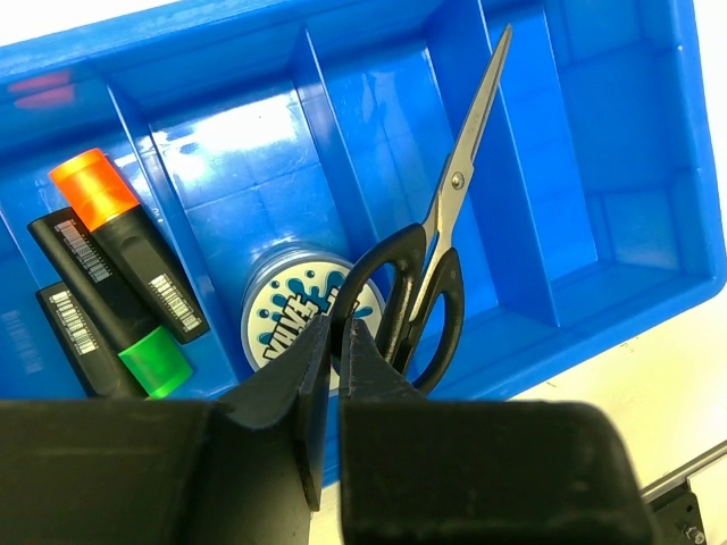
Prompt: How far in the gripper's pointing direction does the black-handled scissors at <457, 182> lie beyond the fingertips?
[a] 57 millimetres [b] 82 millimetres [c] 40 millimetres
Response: a

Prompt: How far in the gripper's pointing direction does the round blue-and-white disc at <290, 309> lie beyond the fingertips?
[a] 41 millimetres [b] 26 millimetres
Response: b

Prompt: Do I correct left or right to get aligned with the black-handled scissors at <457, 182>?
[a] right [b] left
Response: a

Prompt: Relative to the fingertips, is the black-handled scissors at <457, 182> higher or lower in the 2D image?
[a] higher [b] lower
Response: a

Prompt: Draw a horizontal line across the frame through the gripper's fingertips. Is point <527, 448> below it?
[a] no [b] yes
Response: b

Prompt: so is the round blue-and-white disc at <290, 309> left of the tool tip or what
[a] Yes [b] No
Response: a

